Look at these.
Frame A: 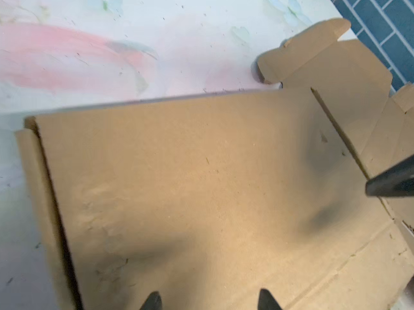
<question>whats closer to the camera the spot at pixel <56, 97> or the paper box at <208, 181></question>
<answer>paper box at <208, 181></answer>
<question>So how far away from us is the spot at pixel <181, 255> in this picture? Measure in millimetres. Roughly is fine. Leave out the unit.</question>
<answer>124</answer>
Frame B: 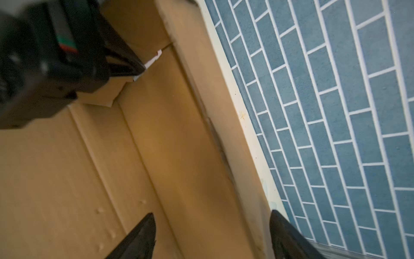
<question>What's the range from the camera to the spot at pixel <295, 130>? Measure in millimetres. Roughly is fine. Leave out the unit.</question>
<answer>418</answer>
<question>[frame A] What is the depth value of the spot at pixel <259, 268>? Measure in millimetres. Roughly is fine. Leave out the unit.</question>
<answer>138</answer>
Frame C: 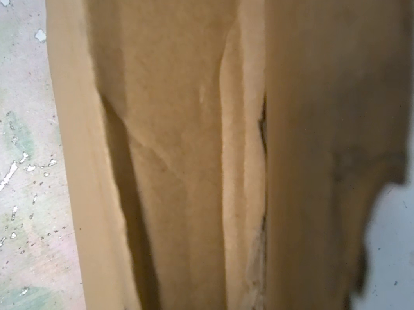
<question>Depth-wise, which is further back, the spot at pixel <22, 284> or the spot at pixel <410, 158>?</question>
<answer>spot at pixel <410, 158></answer>
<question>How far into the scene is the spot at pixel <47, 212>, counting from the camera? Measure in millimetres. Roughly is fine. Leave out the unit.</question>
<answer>201</answer>
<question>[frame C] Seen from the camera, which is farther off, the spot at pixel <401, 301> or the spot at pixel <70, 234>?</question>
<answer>spot at pixel <401, 301></answer>
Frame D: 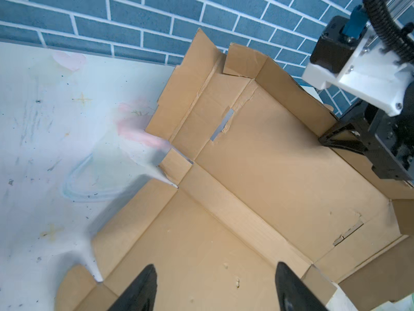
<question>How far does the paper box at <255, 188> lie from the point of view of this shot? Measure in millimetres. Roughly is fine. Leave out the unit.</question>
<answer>303</answer>
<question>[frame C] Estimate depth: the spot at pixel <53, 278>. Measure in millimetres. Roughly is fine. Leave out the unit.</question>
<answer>204</answer>
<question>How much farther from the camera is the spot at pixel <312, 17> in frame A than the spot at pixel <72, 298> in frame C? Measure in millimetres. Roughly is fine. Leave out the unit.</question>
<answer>296</answer>
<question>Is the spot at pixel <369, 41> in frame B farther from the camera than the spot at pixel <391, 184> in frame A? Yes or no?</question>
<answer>Yes.</answer>
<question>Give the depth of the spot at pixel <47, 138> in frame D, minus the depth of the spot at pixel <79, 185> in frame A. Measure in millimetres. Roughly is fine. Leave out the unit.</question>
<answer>165</answer>
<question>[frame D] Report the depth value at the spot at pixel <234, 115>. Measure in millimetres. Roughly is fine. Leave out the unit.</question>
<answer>290</answer>
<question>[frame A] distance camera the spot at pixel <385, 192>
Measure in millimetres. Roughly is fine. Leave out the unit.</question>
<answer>141</answer>
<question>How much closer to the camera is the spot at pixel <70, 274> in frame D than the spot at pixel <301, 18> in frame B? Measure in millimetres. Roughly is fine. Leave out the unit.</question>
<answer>108</answer>
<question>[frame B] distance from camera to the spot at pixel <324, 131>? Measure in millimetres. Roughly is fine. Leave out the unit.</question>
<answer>377</answer>
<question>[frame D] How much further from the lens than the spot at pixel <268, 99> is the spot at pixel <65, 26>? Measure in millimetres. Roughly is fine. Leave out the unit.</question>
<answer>105</answer>
